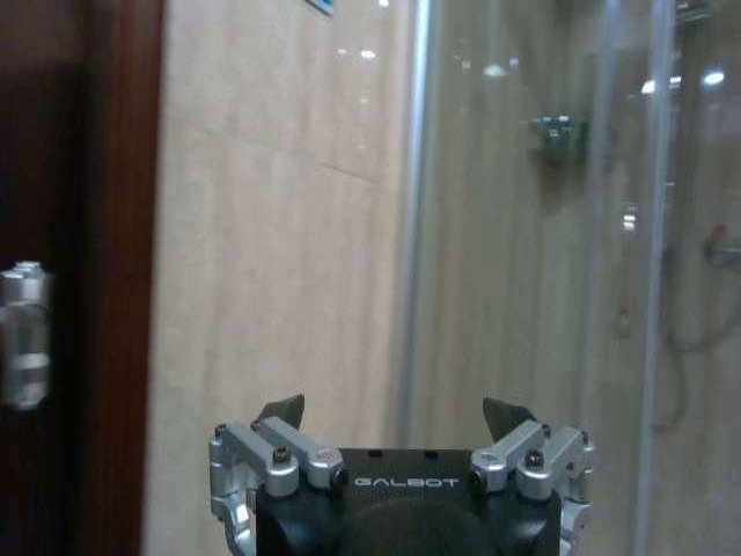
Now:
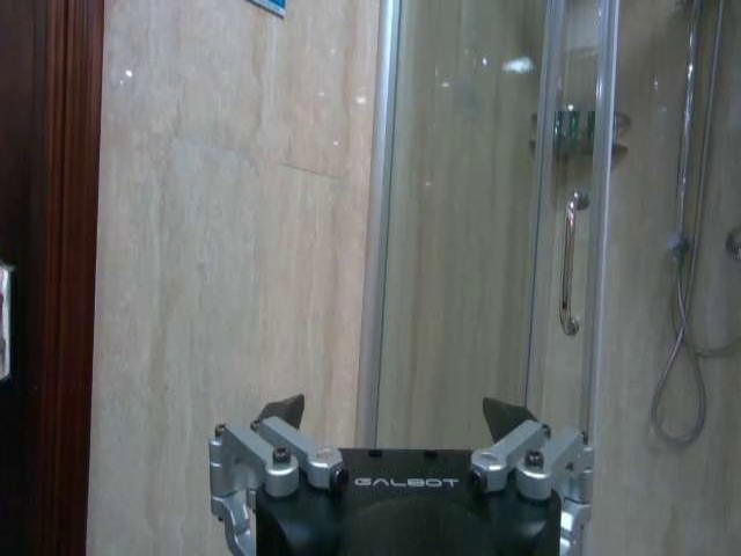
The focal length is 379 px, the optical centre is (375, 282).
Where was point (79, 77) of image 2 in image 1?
[142, 68]
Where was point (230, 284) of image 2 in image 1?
[279, 289]
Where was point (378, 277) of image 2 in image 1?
[409, 280]
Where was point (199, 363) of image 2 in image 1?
[249, 371]
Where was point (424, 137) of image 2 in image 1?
[460, 144]
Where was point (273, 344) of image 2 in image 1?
[316, 350]
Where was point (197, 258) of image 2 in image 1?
[249, 263]
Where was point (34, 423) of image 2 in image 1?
[90, 443]
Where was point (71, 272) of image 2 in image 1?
[131, 279]
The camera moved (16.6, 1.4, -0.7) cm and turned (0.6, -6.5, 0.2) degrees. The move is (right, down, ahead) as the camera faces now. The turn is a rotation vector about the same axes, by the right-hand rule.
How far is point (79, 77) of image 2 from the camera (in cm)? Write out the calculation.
Match in image 1: (142, 68)
Lens distortion: small, but non-square pixels can throw off triangulation
Depth ≈ 51.8 cm
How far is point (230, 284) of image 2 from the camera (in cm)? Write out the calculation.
Match in image 1: (279, 289)
Lens distortion: small
Without the rotation = (279, 289) rotated by (-0.6, 6.5, -0.2) degrees = (324, 293)
Shift in x = 324 − 230 = 94 px
Pixels from centre = 324 − 375 = -51 px
Depth = (focal length × move right − pixels from centre × move ahead) / shift = (379 × 16.6 − (-51) × (-0.7)) / 94 = (6291.4 − 35.7) / 94 = 6255.7 / 94 = 66.5 cm
